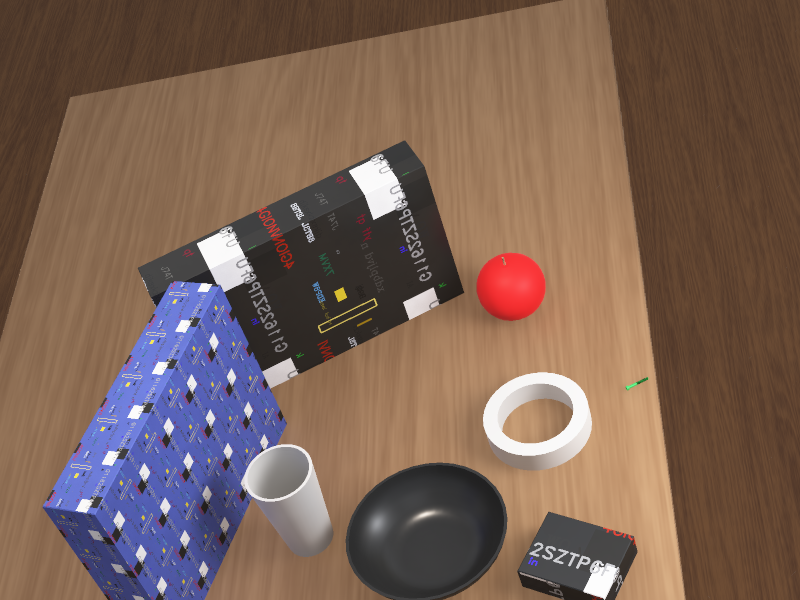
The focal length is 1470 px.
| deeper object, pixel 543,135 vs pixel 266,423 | Pixel 543,135 |
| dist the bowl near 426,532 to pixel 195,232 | 0.58 meters |
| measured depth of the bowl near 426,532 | 1.41 meters |
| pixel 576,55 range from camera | 1.87 meters |
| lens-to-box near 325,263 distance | 1.52 meters |
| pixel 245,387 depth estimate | 1.47 meters |
